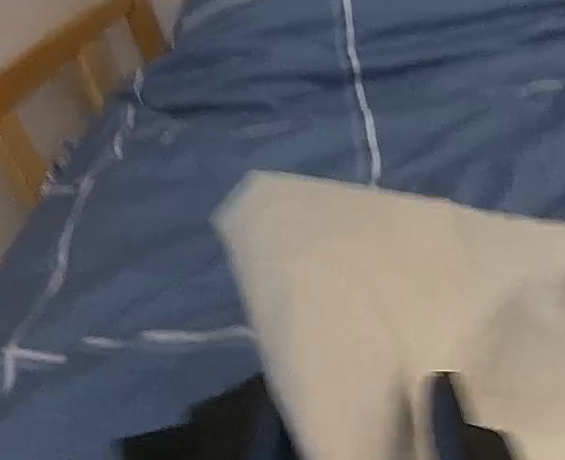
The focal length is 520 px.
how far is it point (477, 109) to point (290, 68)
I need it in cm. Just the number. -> 23.1
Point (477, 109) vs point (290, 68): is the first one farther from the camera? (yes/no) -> no
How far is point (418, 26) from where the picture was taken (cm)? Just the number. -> 57.7
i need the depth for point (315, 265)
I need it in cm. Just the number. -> 13.0
